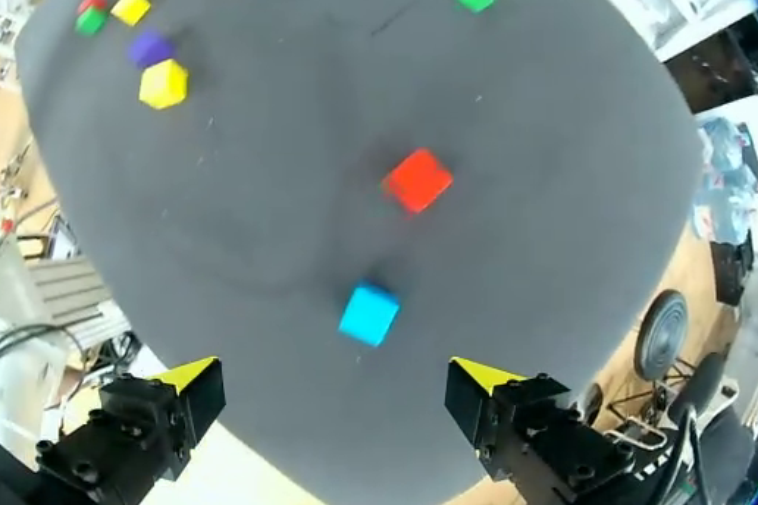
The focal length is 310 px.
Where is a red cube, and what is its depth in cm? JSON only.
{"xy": [419, 179], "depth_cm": 18.8}
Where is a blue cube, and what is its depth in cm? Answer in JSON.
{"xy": [370, 311], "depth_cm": 19.6}
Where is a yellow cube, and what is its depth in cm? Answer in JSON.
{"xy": [165, 80], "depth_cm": 19.8}
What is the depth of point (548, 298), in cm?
21.5
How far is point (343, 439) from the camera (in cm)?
24.3
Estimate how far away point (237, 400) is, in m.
0.249
